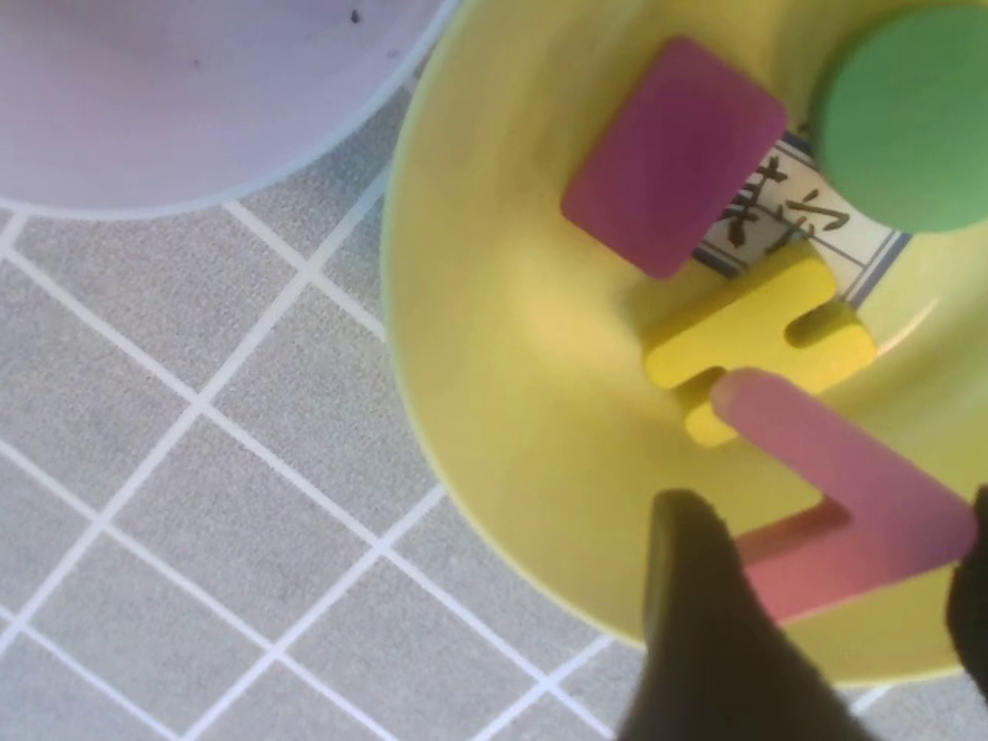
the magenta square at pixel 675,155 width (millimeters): 23
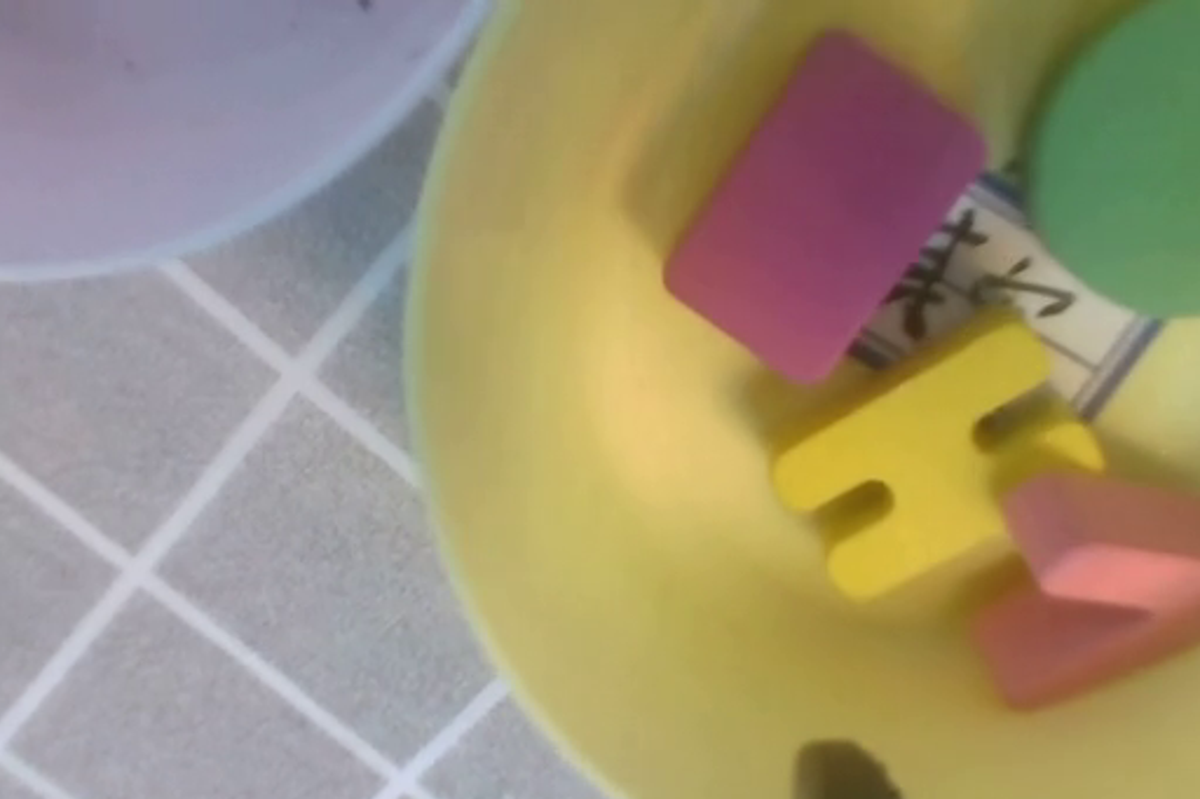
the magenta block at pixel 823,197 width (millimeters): 23
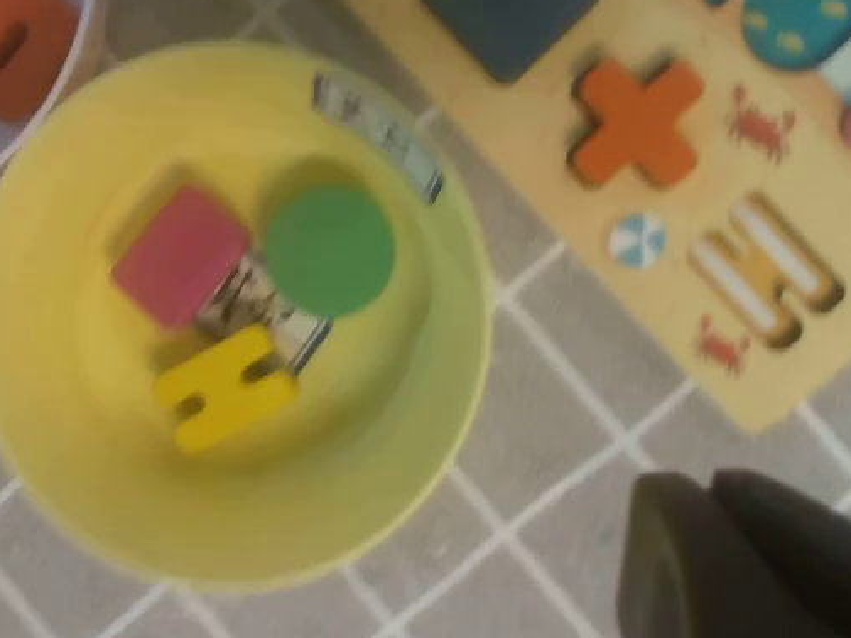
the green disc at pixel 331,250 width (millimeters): 32
